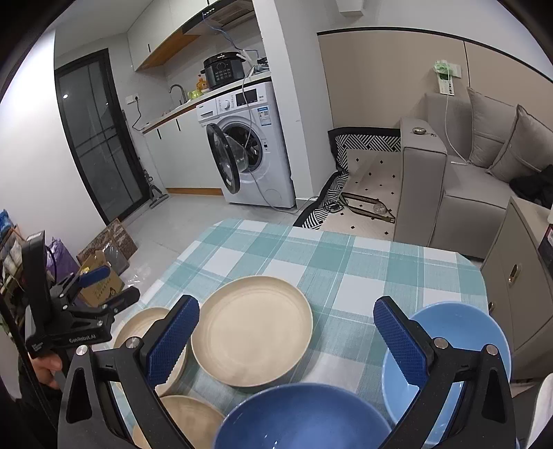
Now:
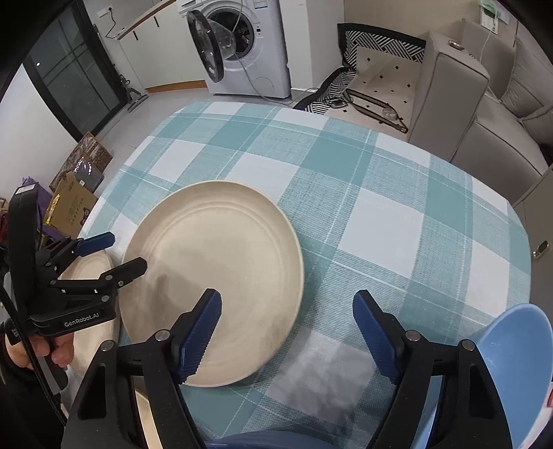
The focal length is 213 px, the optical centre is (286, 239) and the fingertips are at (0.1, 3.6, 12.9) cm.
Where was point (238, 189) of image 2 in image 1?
[272, 280]
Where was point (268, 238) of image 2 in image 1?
[292, 306]
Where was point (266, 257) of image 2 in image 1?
[292, 315]
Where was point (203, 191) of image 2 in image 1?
[251, 281]
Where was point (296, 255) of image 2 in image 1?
[308, 313]
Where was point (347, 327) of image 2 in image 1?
[342, 348]
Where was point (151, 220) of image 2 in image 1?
[214, 299]
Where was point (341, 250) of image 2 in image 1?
[334, 309]
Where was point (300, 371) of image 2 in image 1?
[316, 375]
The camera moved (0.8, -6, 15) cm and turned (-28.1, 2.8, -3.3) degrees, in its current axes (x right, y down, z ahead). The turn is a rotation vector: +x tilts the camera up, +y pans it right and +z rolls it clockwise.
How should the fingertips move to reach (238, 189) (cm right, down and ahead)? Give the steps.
Same point in image 1: (272, 280)
Lens distortion: too large to triangulate
Depth ≈ 20.2 cm
Right of the camera ≈ -4.8 cm
Down from the camera ≈ -5.0 cm
Offset = (right, down, depth) - fingertips = (-4.8, -5.0, 20.2) - (0.1, 3.6, 12.9) = (-4.9, -8.6, 7.3) cm
Would the fingertips close on that exact spot? no
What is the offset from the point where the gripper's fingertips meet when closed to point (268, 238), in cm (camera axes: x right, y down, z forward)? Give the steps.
Same point in image 1: (292, 306)
Lens distortion: too large to triangulate
Depth ≈ 19.4 cm
Right of the camera = (x - centre x) · depth / focal length = (268 - 286) · 19.4 / 213 = -1.6 cm
Down from the camera = (y - centre y) · depth / focal length = (238 - 239) · 19.4 / 213 = -0.1 cm
Offset = (right, down, depth) - fingertips = (-1.6, -0.1, 19.4) - (0.1, 3.6, 12.9) = (-1.7, -3.7, 6.5) cm
Would the fingertips close on that exact spot? no
